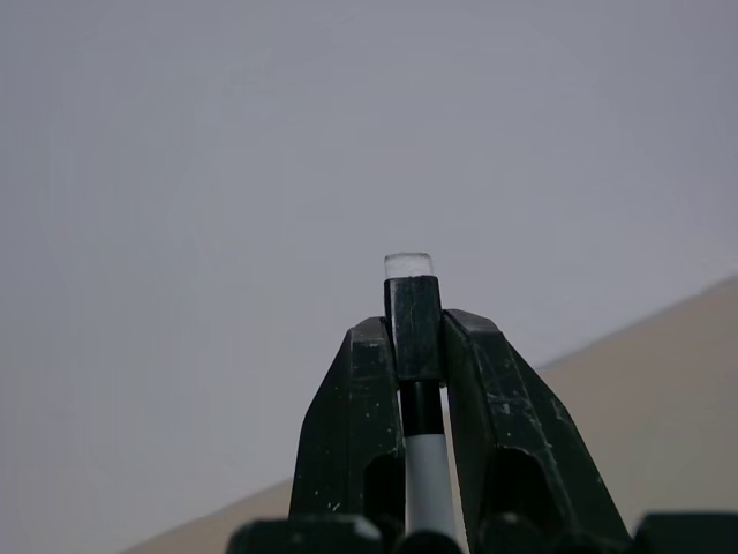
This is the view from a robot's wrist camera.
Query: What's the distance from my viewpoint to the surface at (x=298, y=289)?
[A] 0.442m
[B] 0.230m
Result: [A] 0.442m
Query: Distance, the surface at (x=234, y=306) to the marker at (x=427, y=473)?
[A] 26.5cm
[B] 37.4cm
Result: [B] 37.4cm
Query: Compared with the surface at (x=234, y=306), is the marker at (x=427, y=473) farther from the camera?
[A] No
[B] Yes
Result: [A] No
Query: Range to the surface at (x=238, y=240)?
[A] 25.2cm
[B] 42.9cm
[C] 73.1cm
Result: [B] 42.9cm
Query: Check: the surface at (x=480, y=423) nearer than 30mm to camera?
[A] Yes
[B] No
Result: [B] No
